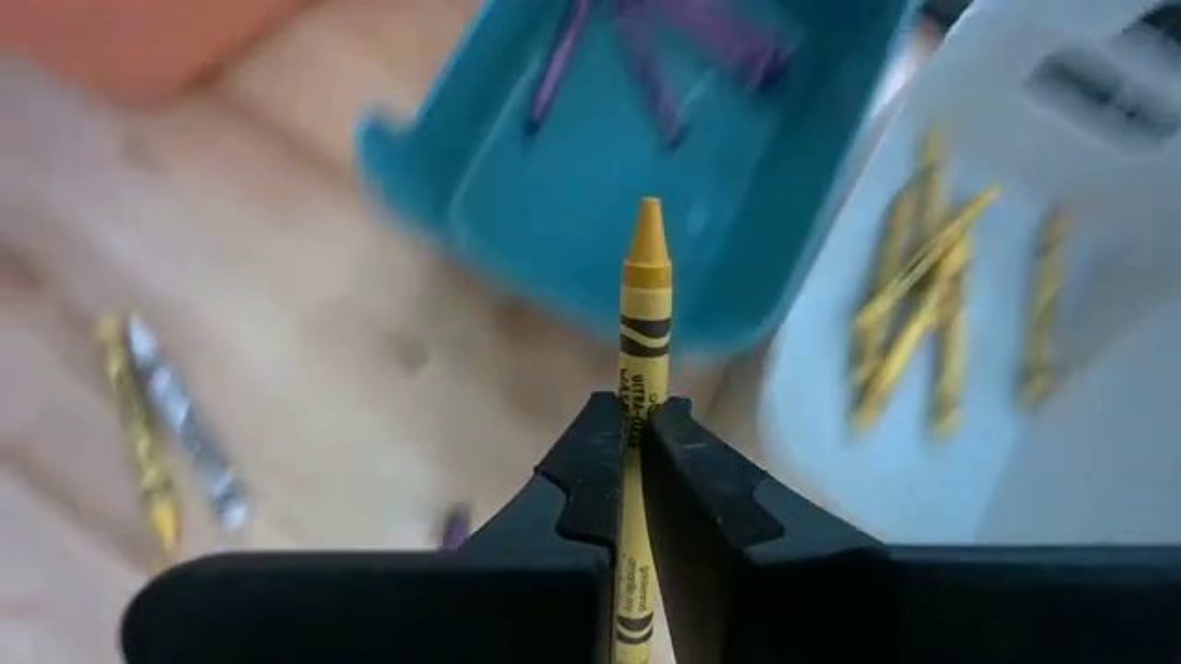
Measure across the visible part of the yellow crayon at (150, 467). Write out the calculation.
Physical span ~ 9.9 cm
Opposite edges: (106, 316), (175, 552)
Span in pixels = sqrt((175 - 106)**2 + (552 - 316)**2) = 246 px
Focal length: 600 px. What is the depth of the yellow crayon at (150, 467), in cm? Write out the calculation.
Depth = focal length * physical span / span in pixels = 600 * 9.9 / 246 = 24.1 cm
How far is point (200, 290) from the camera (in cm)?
24.7
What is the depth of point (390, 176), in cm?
19.7
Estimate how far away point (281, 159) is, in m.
0.26
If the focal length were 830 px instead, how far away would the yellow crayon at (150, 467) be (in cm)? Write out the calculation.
Depth = focal length * physical span / span in pixels = 830 * 9.9 / 246 = 33.4 cm
